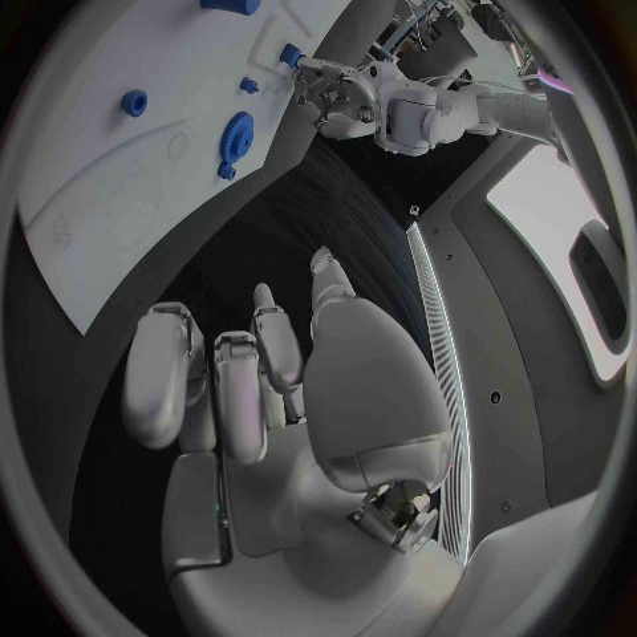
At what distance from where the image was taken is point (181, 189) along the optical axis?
0.153m

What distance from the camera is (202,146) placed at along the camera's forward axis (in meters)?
0.144

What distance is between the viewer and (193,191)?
0.176 m

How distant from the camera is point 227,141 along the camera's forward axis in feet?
0.548

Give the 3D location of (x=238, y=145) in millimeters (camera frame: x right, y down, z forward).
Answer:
(-99, -180, 180)

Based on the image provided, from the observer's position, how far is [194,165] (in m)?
0.151

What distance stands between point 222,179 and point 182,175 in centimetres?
8.7

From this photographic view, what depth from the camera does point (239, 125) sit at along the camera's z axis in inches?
6.43

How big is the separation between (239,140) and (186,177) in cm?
7.9

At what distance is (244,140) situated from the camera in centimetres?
18.1

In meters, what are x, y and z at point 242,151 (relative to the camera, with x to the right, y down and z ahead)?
(-0.098, -0.182, 0.193)

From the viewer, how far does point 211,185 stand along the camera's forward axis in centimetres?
20.4

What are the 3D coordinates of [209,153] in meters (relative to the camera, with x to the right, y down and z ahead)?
(-0.128, -0.161, 0.161)

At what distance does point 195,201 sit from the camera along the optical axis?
189 mm
